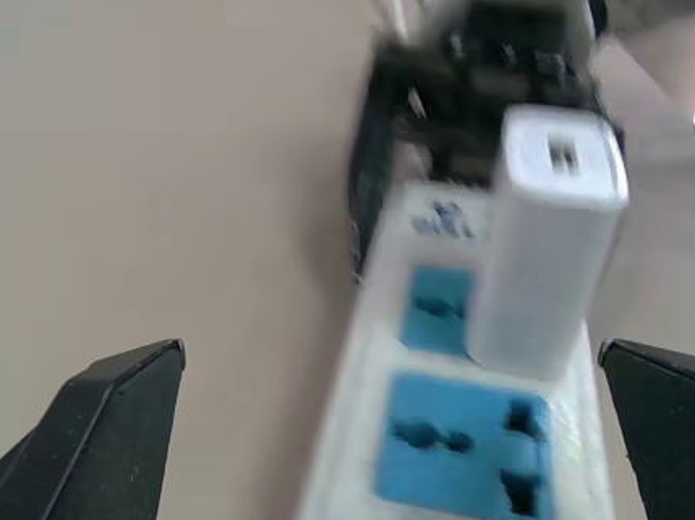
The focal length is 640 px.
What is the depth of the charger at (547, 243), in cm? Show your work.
Real span ~ 2.1 cm
Edges: (491, 233), (608, 254)
Span in the image = sqrt((608 - 491)**2 + (254 - 233)**2) = 119 px
Distance from the camera = focal length * real span / span in the image = 640 * 2.1 / 119 = 11.3 cm
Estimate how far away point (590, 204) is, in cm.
11.2
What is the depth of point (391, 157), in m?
0.21
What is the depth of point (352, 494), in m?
0.12
